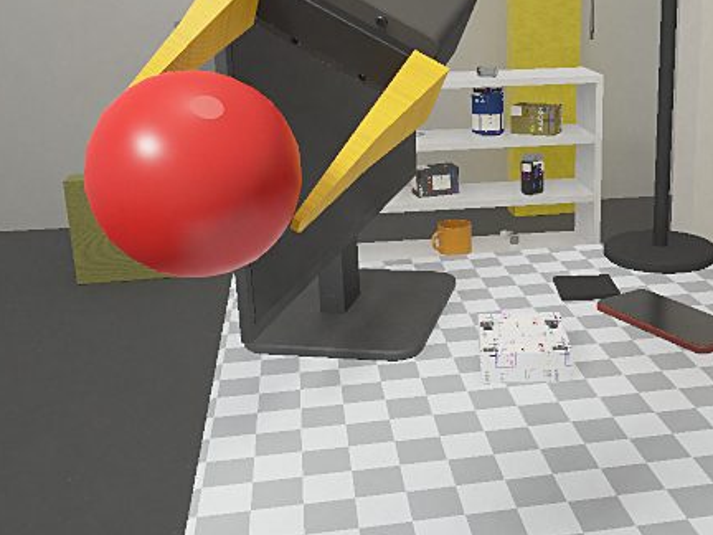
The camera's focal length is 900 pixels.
**Question:** Determine whether the box at pixel (524, 347) is located at a distance greater than 1800 mm from the camera. Return a boolean.
**Answer:** False

**Question:** Taking depth into account, what's the distance between the box at pixel (524, 347) and the phone at pixel (674, 321)? Use millimetres. Leave out the unit.
**Answer:** 180

**Question:** Could you estimate how far the phone at pixel (674, 321) is from the camera? Use millimetres. Leave out the unit.
**Answer:** 823

**Question:** The surface at (489, 344) vs the surface at (708, 2): is the first one farther from the camera? Return a boolean.
**Answer:** False

**Question:** For this image, is the camera closer to the surface at (687, 339) or not, when compared with the surface at (368, 253)? Return a boolean.
**Answer:** True

**Question:** Taking depth into account, what's the distance between the surface at (598, 175) and the surface at (352, 421)? Use millimetres. Leave out the unit.
**Answer:** 1755

